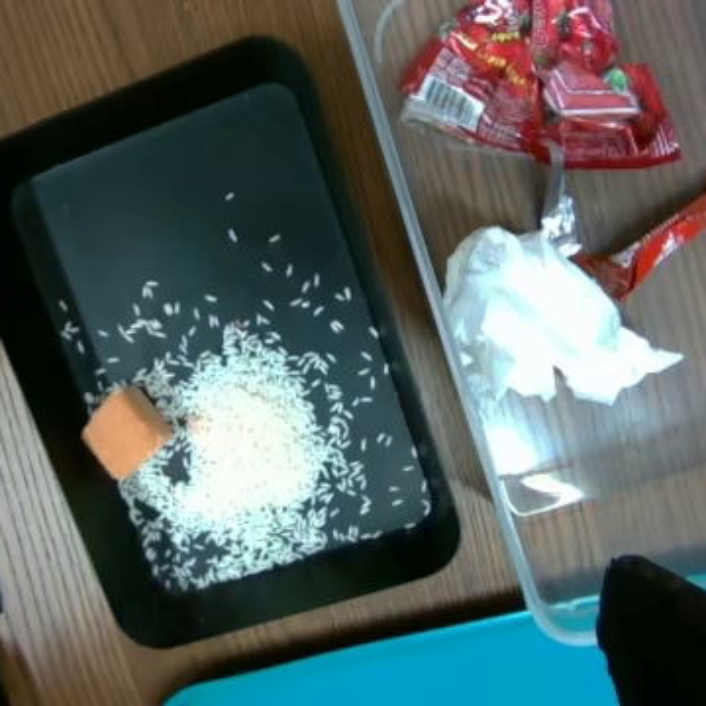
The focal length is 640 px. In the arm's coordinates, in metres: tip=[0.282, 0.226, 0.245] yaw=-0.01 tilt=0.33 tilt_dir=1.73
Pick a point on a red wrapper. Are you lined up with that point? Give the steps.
Red wrapper: at (518, 46)
Going straight down, the gripper lands at: (326, 358)
Gap right in the image: about 0.087 m
Gap up in the image: about 0.151 m
Image right, in the arm's axes = (cos(yaw), sin(yaw)) = (cos(-0.01), sin(-0.01)) = (1.000, -0.010)
Image up, in the arm's axes = (-sin(yaw), cos(yaw)) = (0.010, 1.000)
Move = gap right * image right + gap up * image up = 0.087 * (1.000, -0.010) + 0.151 * (0.010, 1.000) = (0.089, 0.150) m
Target = tip + move = (0.282, 0.226) + (0.089, 0.150) = (0.371, 0.376) m
Length of the move = sqrt(0.089^2 + 0.150^2) = 0.174 m
Lined up (within 0.02 m)? 0.174 >= 0.02, so no
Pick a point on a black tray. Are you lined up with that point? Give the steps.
Black tray: at (55, 281)
Going straight down, the gripper lands at: (326, 358)
Gap right in the image: about -0.147 m
Gap up in the image: about 0.041 m
Image right, in the arm's axes = (cos(yaw), sin(yaw)) = (cos(-0.01), sin(-0.01)) = (1.000, -0.010)
Image up, in the arm's axes = (-sin(yaw), cos(yaw)) = (0.010, 1.000)
Move = gap right * image right + gap up * image up = -0.147 * (1.000, -0.010) + 0.041 * (0.010, 1.000) = (-0.147, 0.042) m
Target = tip + move = (0.282, 0.226) + (-0.147, 0.042) = (0.135, 0.268) m
Length of the move = sqrt((-0.147)^2 + 0.042^2) = 0.153 m
Lined up (within 0.02 m)? 0.153 >= 0.02, so no
